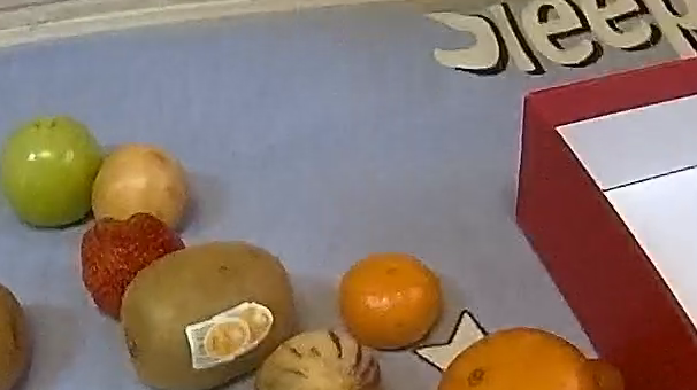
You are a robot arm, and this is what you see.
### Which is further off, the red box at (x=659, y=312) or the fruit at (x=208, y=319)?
The fruit

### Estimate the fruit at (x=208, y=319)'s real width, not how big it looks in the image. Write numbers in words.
Six centimetres

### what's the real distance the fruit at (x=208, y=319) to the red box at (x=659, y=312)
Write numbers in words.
Sixteen centimetres

